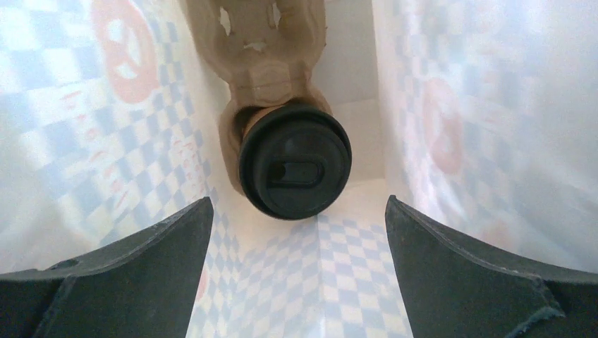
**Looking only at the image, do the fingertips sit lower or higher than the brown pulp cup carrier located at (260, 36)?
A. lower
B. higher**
A. lower

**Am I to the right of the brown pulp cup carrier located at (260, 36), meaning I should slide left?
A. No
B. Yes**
B. Yes

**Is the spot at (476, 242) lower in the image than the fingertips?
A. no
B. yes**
B. yes

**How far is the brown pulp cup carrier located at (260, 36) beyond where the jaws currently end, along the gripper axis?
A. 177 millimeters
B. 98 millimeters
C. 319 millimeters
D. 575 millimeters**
A. 177 millimeters

